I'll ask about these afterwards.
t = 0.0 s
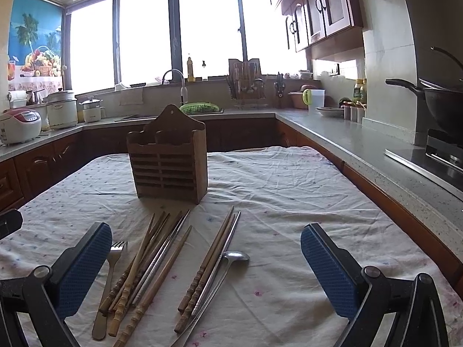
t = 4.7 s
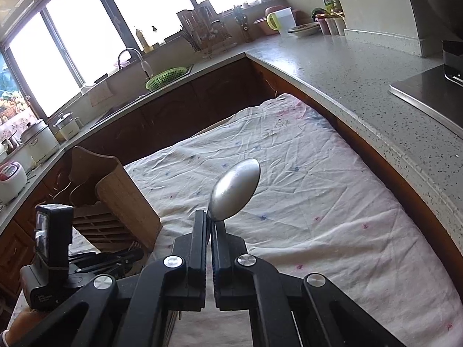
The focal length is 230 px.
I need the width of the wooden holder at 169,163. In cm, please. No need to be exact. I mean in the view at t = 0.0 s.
Around 16 cm, I'd say.
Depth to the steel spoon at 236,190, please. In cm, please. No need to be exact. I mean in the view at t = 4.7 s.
11 cm or so.
